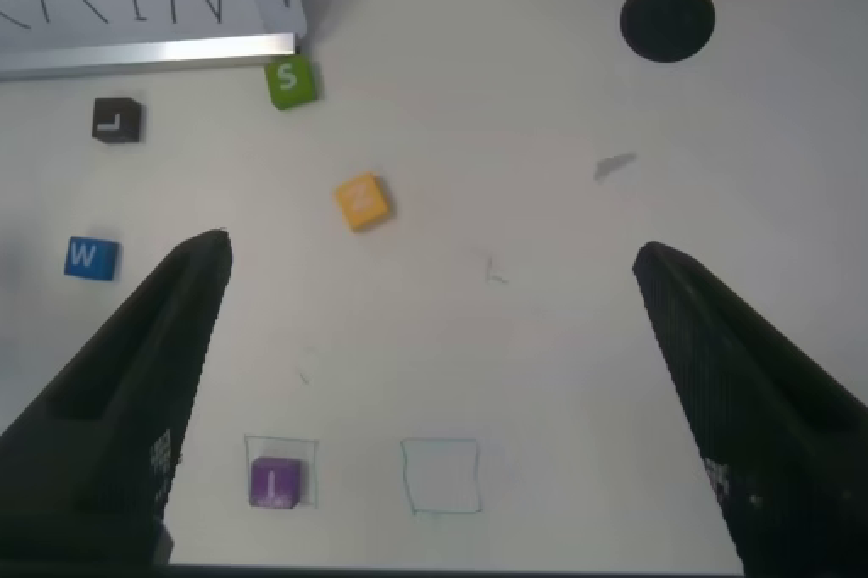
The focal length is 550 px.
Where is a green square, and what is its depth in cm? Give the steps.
Position in the image: (289, 77)
Edge pixels: (285, 57), (296, 105)
Apparent span = sqrt((296 - 285)^2 + (105 - 57)^2) = 49 px
True span ≈ 3.4 cm
Depth = focal length * true span / apparent span = 550 * 3.4 / 49 = 38.2 cm
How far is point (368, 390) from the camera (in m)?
0.374
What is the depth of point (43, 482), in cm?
6.8
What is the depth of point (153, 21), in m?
0.385
